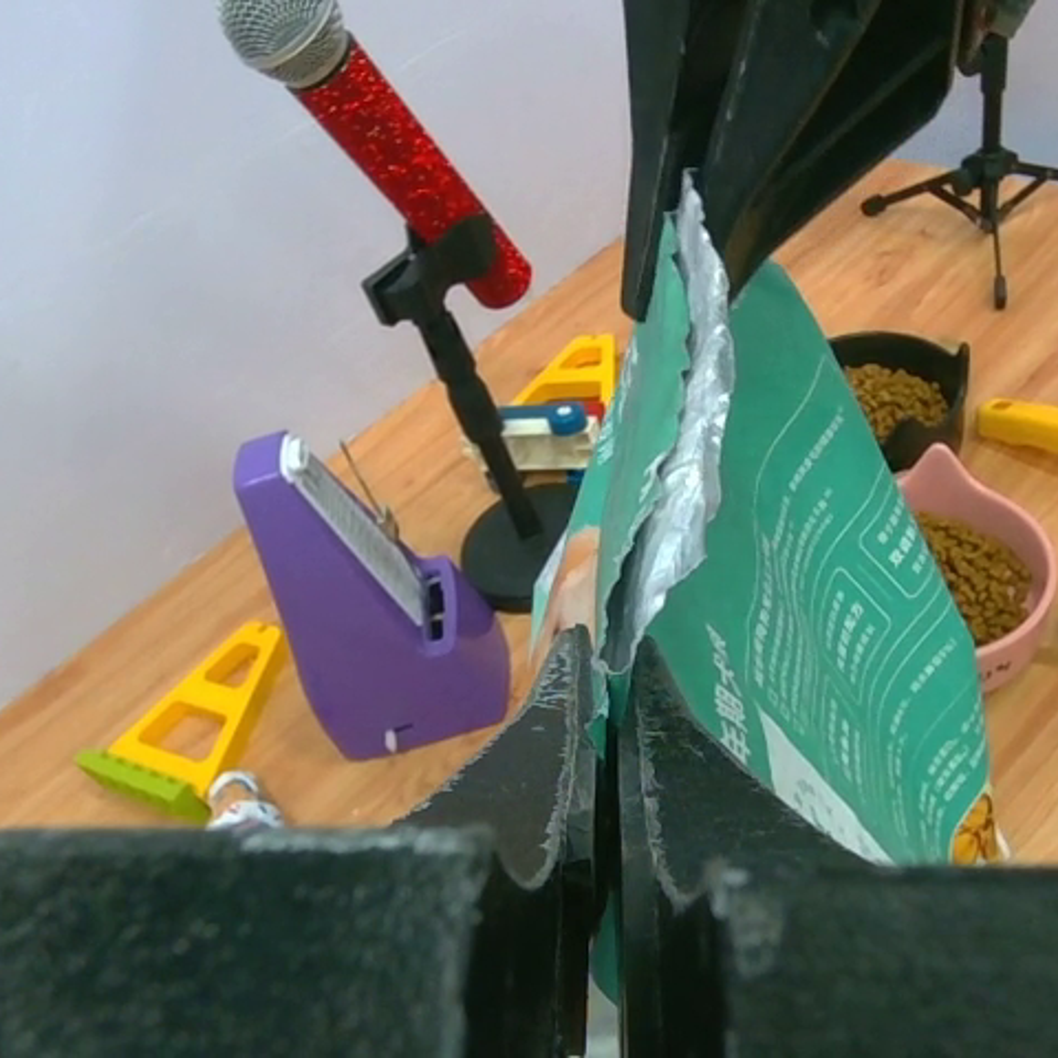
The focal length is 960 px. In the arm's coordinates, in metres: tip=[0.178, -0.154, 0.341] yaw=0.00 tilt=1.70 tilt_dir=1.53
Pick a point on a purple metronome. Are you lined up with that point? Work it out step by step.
Purple metronome: pixel (391, 627)
Spot straight below the gripper: (610, 649)
Error right in the picture ≈ -0.192 m
Error up in the picture ≈ 0.243 m
Picture right, in the arm's axes = (cos(yaw), sin(yaw)) = (cos(0.00), sin(0.00)) = (1.000, 0.000)
Picture up, in the arm's axes = (-sin(yaw), cos(yaw)) = (0.000, 1.000)
Move = error right · picture right + error up · picture up = -0.192 · (1.000, 0.000) + 0.243 · (0.000, 1.000) = (-0.192, 0.243) m
Goal = tip + move = (0.178, -0.154) + (-0.192, 0.243) = (-0.014, 0.089) m
Length of the move = √((-0.192)² + 0.243²) = 0.310 m
Lined up (within 0.02 m)? 0.310 ≥ 0.02, so no
